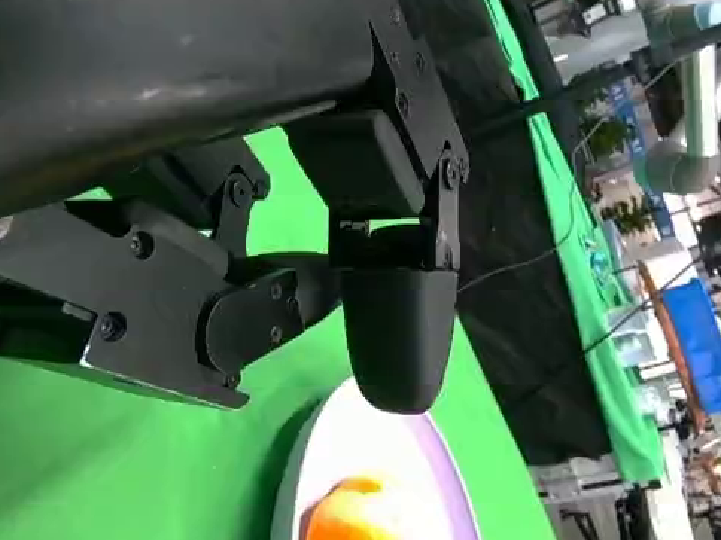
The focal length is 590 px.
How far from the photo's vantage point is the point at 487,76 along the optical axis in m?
0.891

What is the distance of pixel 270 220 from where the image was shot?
1.064 ft

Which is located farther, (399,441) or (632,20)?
(632,20)

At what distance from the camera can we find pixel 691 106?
1.395m

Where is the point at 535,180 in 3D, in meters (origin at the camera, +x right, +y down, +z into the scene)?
(0.276, -0.142, 0.913)

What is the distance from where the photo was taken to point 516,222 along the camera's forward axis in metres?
0.943

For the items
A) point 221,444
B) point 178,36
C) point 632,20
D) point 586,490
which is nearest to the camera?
point 178,36

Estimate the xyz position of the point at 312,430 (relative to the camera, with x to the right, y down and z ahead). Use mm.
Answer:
(-20, 67, 248)

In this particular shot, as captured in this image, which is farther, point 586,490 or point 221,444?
point 586,490

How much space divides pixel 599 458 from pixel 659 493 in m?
0.219

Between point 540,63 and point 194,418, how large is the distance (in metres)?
1.110

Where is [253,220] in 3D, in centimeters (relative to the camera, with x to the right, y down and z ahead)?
(-5.6, -2.6, 31.0)

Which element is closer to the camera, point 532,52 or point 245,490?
point 245,490

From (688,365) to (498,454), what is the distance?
0.670 meters

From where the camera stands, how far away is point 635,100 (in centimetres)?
543.7

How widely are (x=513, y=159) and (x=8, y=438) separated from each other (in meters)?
0.852

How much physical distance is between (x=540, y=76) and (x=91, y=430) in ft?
3.605

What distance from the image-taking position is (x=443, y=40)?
90.1 centimetres

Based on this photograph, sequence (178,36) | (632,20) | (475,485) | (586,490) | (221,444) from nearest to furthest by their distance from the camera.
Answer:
(178,36) < (221,444) < (475,485) < (586,490) < (632,20)

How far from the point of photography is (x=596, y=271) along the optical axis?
104.5 cm

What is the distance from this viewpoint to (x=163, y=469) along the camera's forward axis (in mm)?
206

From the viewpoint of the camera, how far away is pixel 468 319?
1.021m

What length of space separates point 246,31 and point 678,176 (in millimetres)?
1660
